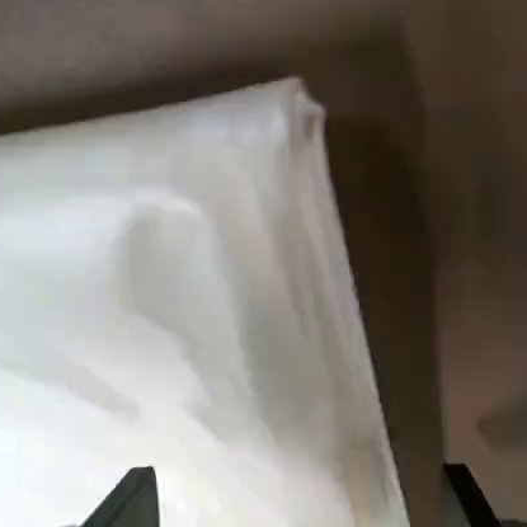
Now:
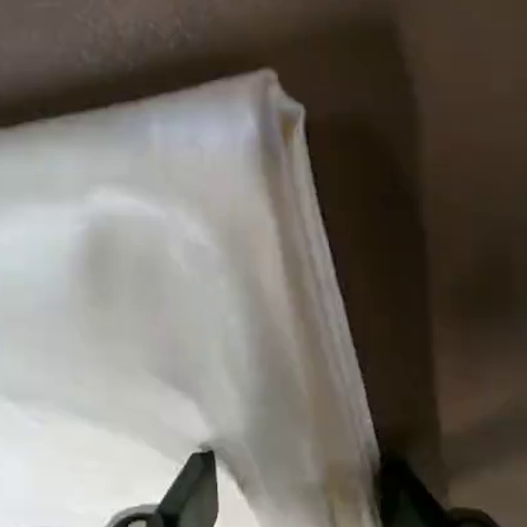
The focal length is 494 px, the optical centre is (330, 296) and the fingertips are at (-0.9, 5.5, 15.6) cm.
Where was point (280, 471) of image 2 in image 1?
[292, 438]
